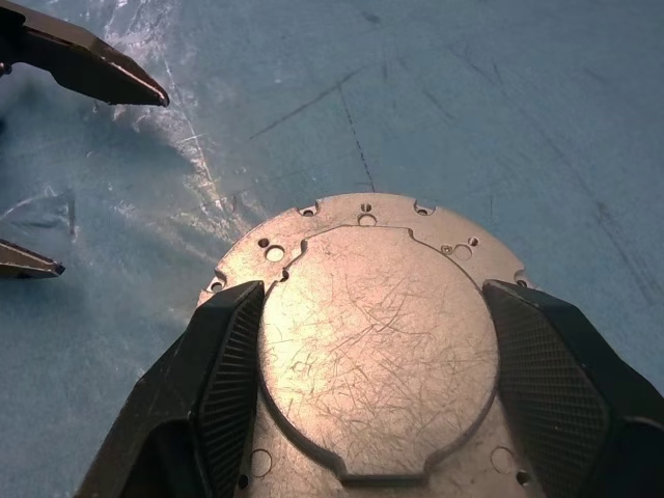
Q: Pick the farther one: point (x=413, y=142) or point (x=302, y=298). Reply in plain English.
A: Point (x=413, y=142), it's more distant.
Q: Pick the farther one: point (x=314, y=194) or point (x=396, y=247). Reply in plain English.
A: Point (x=314, y=194), it's more distant.
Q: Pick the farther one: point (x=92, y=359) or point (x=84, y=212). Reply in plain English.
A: Point (x=84, y=212), it's more distant.
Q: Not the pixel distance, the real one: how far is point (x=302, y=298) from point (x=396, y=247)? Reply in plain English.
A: Approximately 28 millimeters.
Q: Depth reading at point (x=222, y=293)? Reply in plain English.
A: I'd say 93 millimeters.
